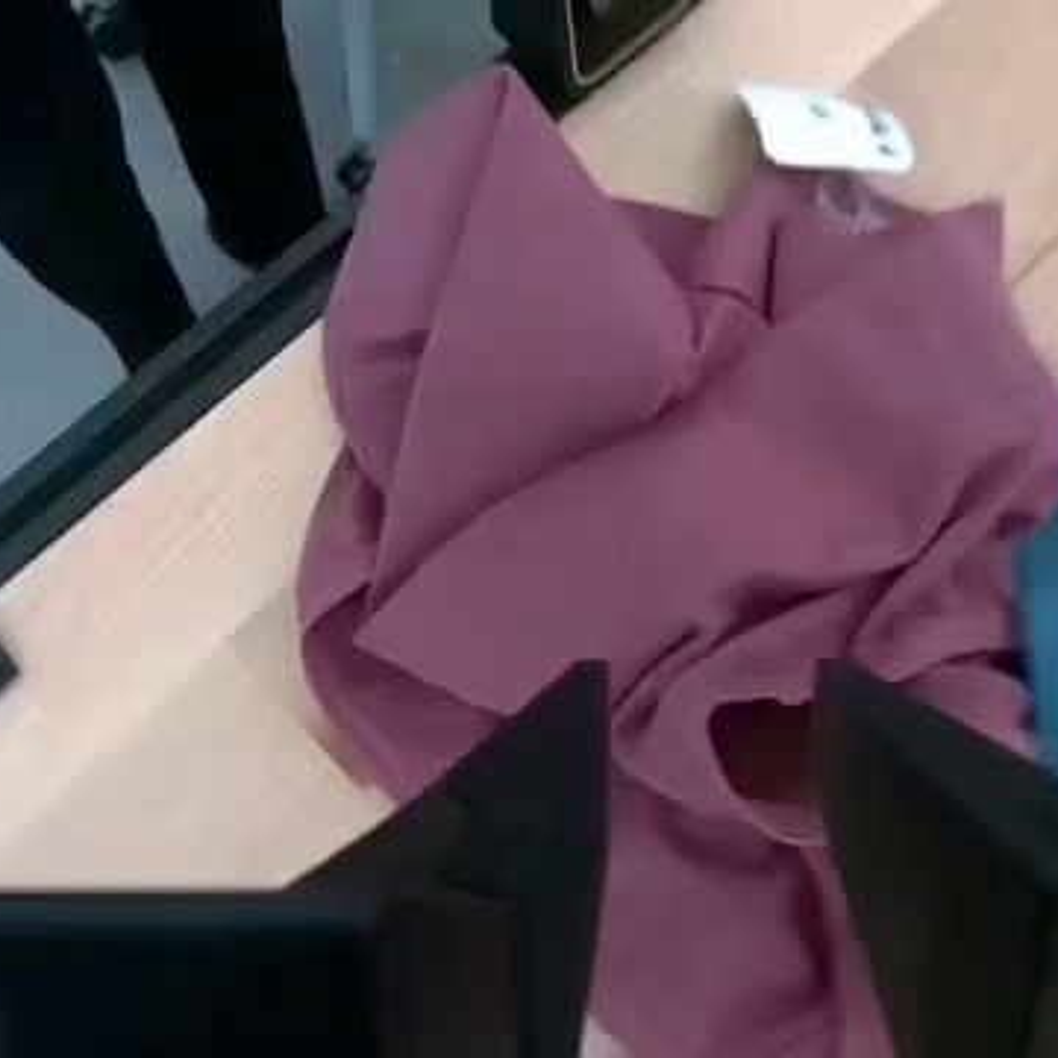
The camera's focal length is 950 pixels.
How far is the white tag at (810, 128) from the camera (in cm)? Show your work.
Real size: about 3.7 cm
Edge pixels: (749, 122), (910, 140)
Size in pixels = sqrt((910 - 749)^2 + (140 - 122)^2) = 162 px
Distance = focal length * real size / size in pixels = 950 * 3.7 / 162 = 21.7 cm
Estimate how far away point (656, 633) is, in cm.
16.7
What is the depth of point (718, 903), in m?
0.177
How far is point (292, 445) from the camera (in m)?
0.218
